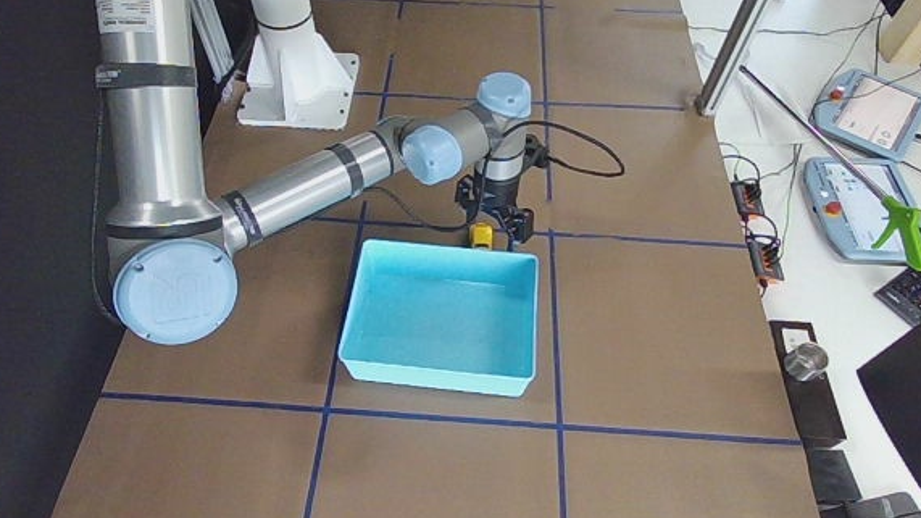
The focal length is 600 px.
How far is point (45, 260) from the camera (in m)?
1.00
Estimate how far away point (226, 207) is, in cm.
78.0
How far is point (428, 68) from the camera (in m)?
1.54
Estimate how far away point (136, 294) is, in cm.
58.4
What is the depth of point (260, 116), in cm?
141.5
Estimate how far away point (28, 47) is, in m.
0.90
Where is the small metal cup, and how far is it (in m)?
(807, 360), 1.089 m
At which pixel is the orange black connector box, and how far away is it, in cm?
(747, 194), 138.3 cm
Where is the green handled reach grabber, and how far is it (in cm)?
(908, 218), 123.3 cm
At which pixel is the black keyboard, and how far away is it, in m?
(915, 294), 1.262 m
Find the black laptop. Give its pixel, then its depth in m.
(912, 383), 0.896 m
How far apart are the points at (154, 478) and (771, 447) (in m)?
1.01
